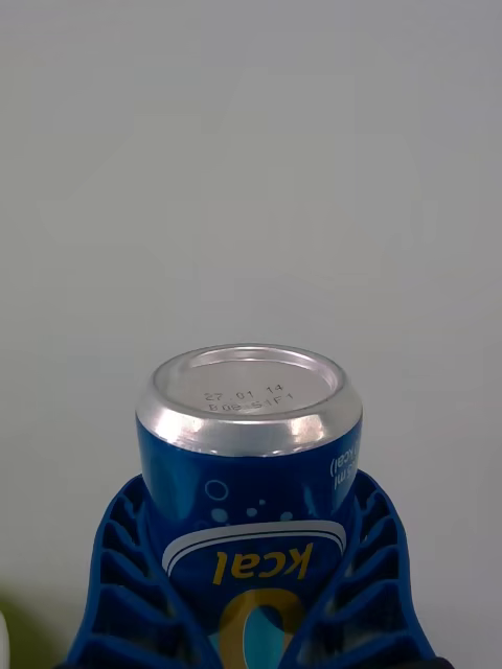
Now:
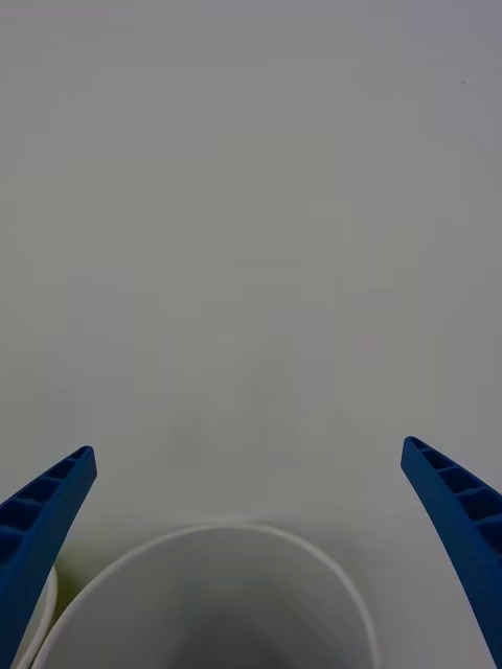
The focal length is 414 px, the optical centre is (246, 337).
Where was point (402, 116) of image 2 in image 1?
out of view
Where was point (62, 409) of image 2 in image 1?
[26, 418]
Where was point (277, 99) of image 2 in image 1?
out of view
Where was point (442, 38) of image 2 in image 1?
out of view
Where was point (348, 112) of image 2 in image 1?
out of view
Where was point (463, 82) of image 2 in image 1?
out of view
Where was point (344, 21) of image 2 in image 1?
out of view
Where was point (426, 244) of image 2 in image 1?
out of view
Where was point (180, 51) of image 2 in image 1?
out of view
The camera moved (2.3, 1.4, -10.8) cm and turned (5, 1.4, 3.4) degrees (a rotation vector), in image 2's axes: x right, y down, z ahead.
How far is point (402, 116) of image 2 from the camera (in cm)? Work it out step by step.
Match in image 1: out of view, so can't triangulate
Depth ≈ 28.1 cm
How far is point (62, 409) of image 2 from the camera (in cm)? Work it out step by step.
Match in image 1: (26, 418)
Lens distortion: small
Without the rotation = (26, 418) rotated by (-5, -1.4, -3.4) degrees = (14, 471)
Disparity in y = 471 - 409 = 62 px
Pixels from centre = 471 - 337 = 134 px
Depth = (focal length · move down - pixels from centre · move ahead) / disparity = (414 · 1.4 - 134 · (-10.8)) / 62 = (579.6 - (-1447.2)) / 62 = 2026.8 / 62 = 32.7 cm
